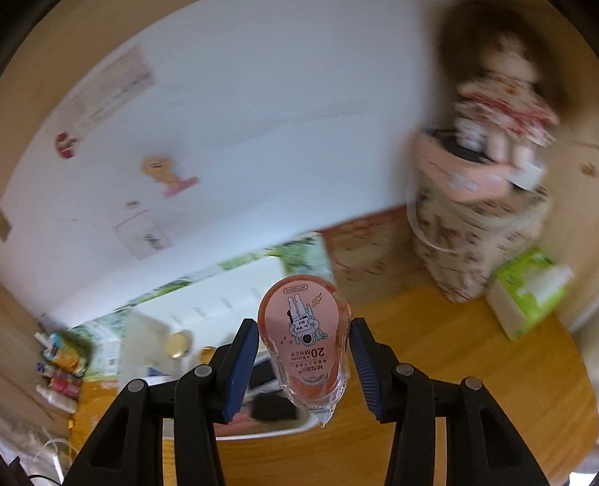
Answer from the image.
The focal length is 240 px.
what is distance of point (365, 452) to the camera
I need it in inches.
Depth: 8.0 in.
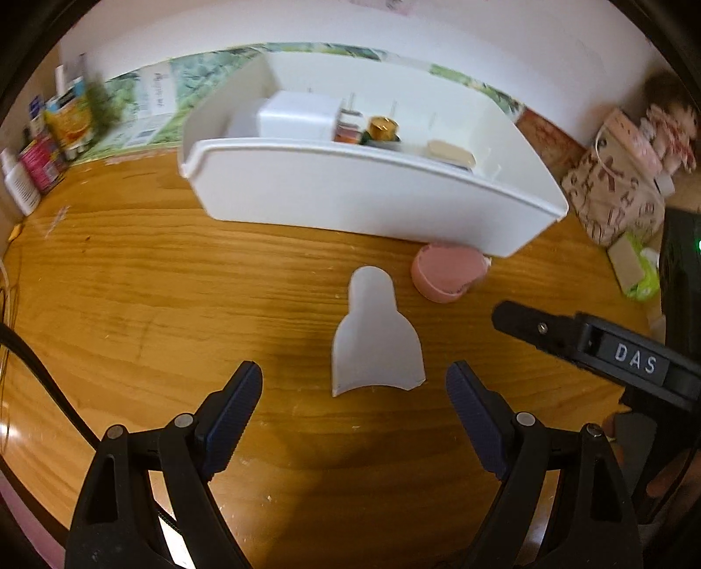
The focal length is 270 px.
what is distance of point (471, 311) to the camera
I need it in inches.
Depth: 8.1 in.
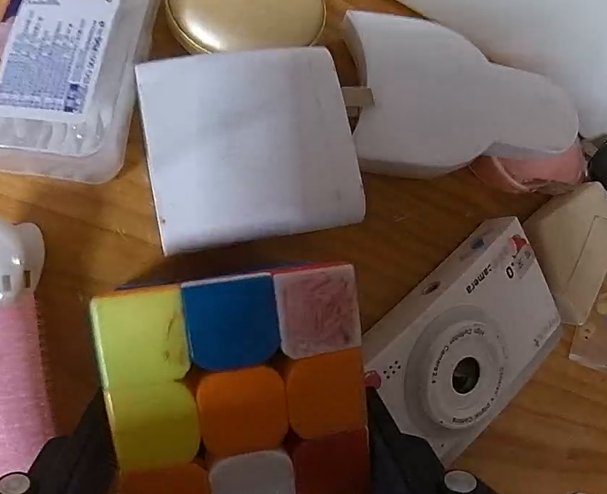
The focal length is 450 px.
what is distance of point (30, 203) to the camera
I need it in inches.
Depth: 4.7 in.
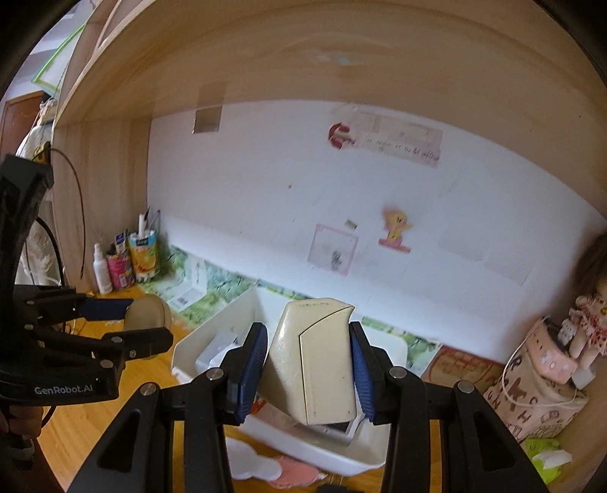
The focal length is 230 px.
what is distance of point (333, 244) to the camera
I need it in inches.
Depth: 14.7 in.
